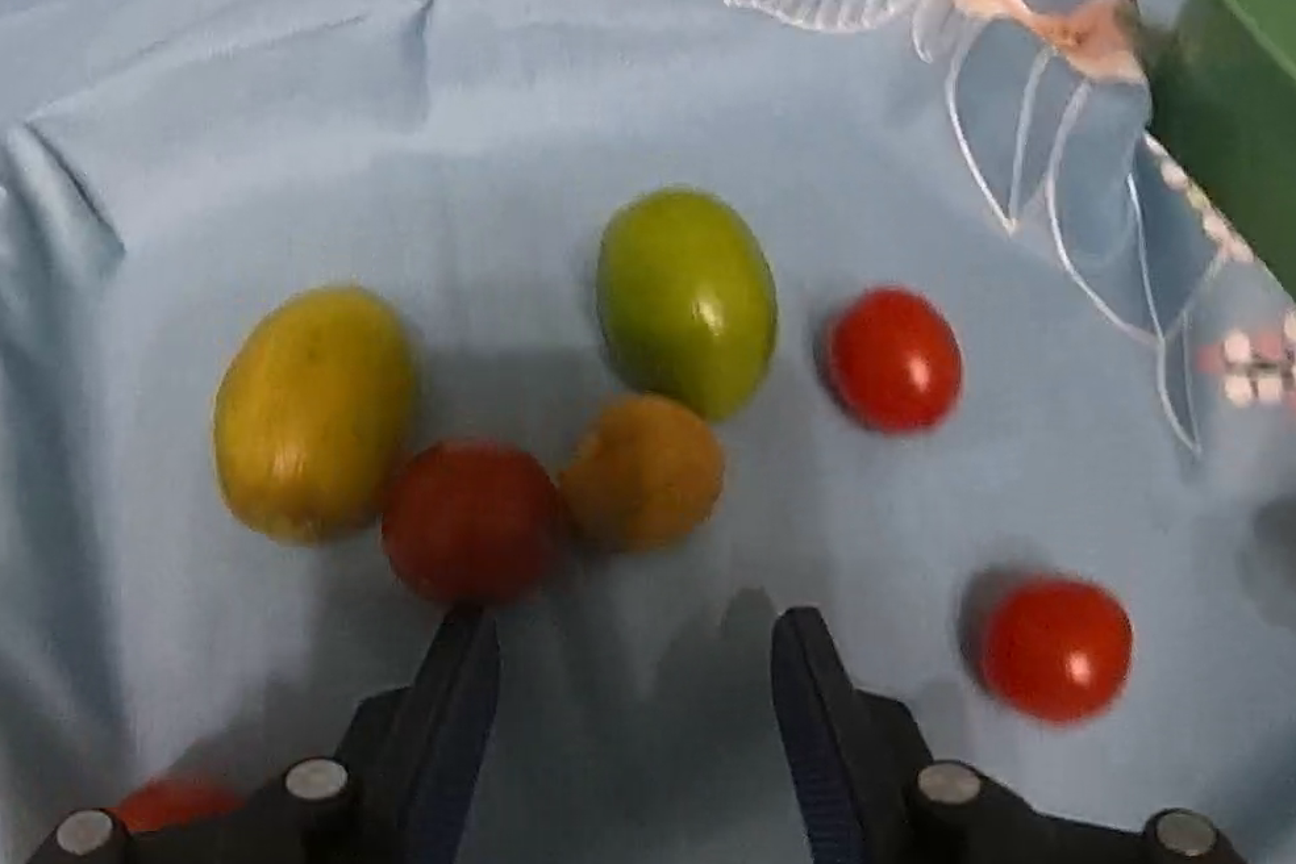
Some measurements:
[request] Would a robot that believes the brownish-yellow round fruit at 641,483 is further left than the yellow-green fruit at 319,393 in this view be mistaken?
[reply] yes
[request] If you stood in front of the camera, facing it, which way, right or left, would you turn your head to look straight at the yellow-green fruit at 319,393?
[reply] right
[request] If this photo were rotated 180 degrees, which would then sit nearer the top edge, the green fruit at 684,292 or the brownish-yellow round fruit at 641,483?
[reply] the brownish-yellow round fruit
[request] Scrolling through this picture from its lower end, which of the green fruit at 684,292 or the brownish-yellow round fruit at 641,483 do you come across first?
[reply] the brownish-yellow round fruit
